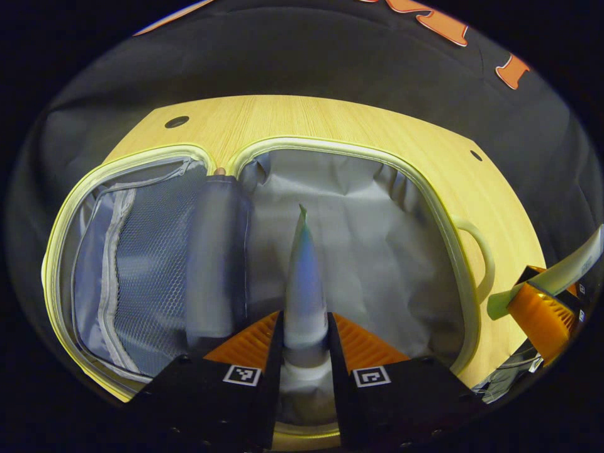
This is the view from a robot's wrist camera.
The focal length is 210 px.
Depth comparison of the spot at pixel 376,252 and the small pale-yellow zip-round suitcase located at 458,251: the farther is the spot at pixel 376,252.
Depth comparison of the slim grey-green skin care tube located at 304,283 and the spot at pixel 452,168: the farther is the spot at pixel 452,168.
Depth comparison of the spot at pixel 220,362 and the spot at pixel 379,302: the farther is the spot at pixel 379,302.
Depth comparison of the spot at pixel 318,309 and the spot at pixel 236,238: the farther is the spot at pixel 236,238.
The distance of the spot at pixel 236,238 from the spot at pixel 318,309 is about 0.08 m.
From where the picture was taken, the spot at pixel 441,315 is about 0.15 m away.
